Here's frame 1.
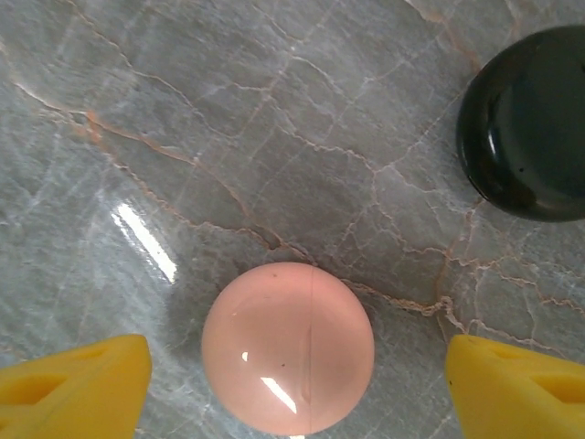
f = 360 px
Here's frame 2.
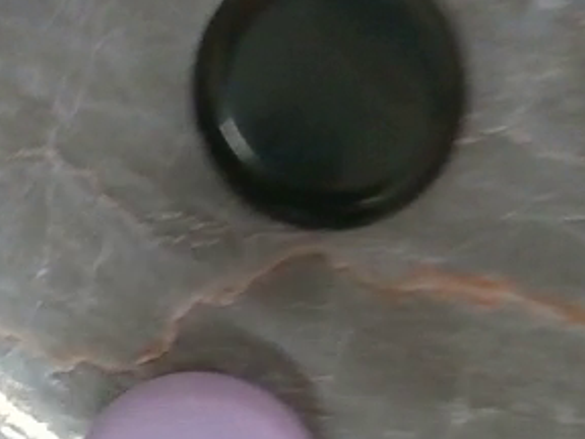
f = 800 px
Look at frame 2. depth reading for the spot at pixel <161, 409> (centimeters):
14.5
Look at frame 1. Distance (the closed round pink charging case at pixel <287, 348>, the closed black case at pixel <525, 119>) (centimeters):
8.4
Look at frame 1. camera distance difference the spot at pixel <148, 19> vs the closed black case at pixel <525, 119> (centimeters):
2.2
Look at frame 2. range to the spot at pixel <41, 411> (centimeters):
15.7
